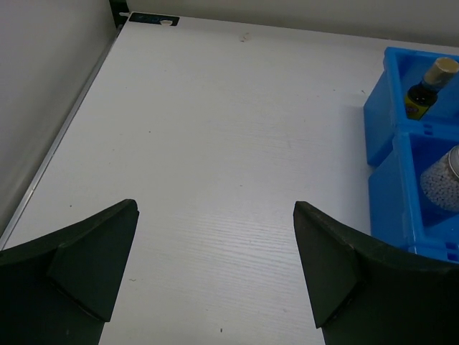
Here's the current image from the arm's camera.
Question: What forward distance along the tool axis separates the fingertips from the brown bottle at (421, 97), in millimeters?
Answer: 233 millimeters

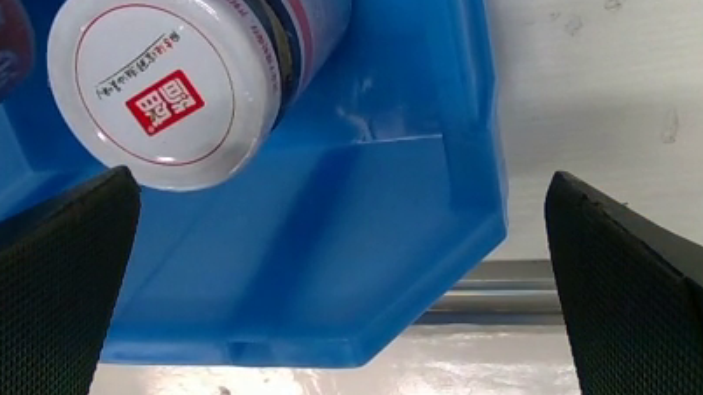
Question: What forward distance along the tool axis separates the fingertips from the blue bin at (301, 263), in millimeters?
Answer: 17 millimeters

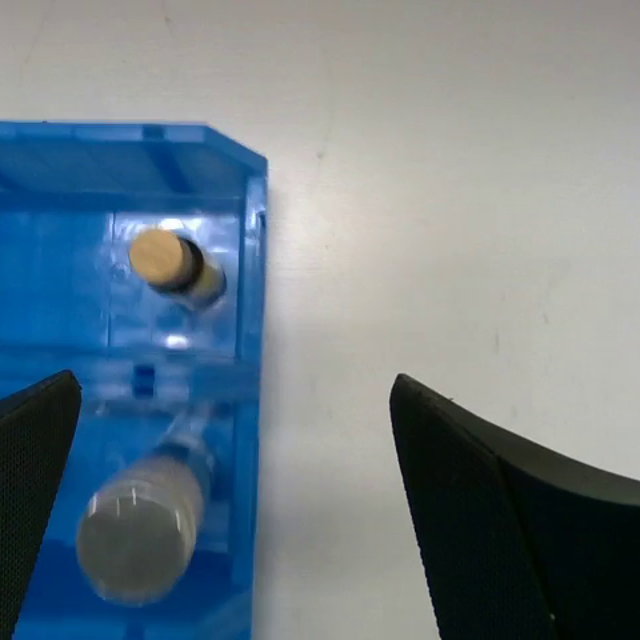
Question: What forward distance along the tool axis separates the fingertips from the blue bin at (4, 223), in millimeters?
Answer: 244 millimeters

